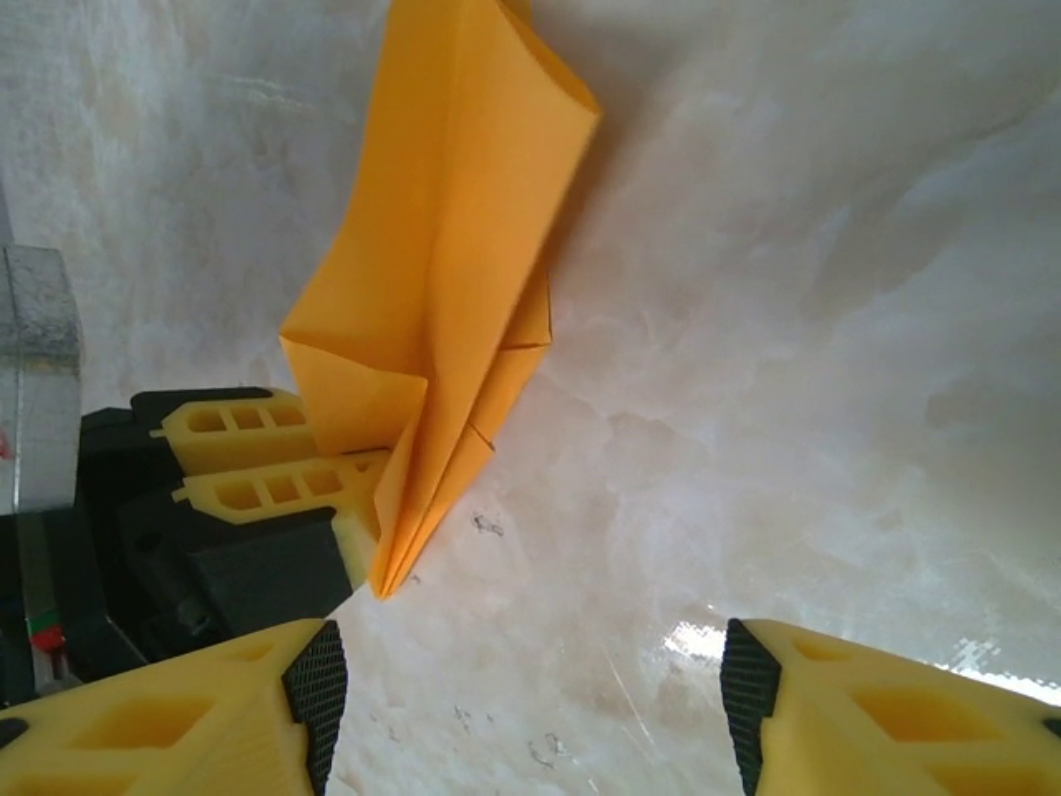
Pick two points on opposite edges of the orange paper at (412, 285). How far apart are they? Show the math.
Physical size ~ 6.3 cm
Edge pixels: (327, 257), (548, 332)
Size in pixels = sqrt((548 - 327)**2 + (332 - 257)**2) = 233 px
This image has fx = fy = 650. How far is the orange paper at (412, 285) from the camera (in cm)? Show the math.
Distance = focal length * physical size / size in pixels = 650 * 6.3 / 233 = 17.6 cm
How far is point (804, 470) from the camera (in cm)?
13.4
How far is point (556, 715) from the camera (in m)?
0.199
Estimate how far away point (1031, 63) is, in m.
0.099
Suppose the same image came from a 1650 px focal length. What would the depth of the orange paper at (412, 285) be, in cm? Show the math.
Distance = focal length * physical size / size in pixels = 1650 * 6.3 / 233 = 44.6 cm
